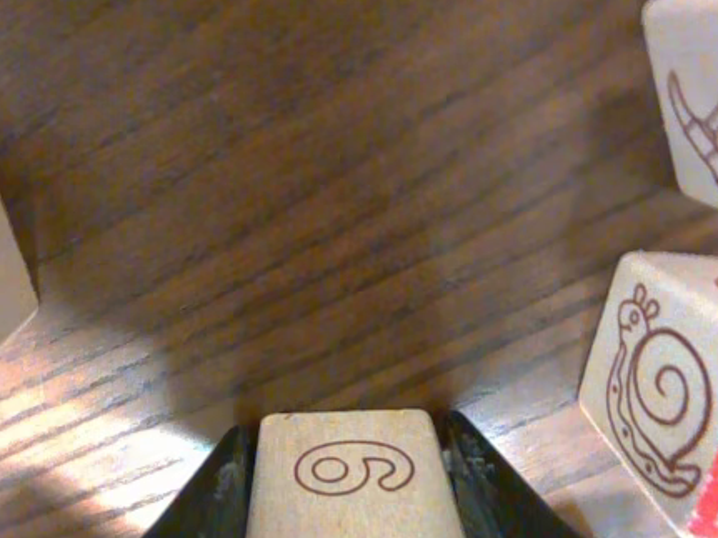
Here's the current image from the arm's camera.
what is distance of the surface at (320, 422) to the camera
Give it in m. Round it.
0.09 m from the camera.
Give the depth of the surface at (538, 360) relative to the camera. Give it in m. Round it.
0.09 m or so.
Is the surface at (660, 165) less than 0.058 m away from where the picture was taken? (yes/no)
no
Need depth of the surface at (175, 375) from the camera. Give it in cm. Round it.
Close to 9 cm.
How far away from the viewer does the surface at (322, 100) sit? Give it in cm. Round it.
About 8 cm.
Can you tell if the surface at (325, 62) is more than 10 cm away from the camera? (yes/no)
no
